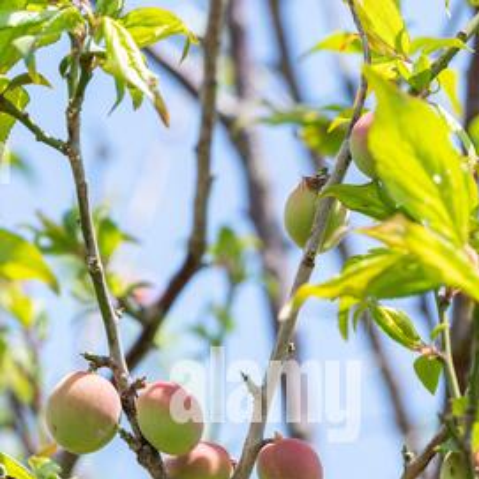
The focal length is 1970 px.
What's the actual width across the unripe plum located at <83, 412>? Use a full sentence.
The physical width of the unripe plum located at <83, 412> comes out to 2.9 cm.
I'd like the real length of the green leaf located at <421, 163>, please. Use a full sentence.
The estimated length of the green leaf located at <421, 163> is 6.6 cm.
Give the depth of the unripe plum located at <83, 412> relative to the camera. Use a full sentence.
The distance between the lens and the unripe plum located at <83, 412> is 77.0 cm.
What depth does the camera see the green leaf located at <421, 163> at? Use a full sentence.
From the viewpoint of this photo, the green leaf located at <421, 163> is 66.7 cm away.
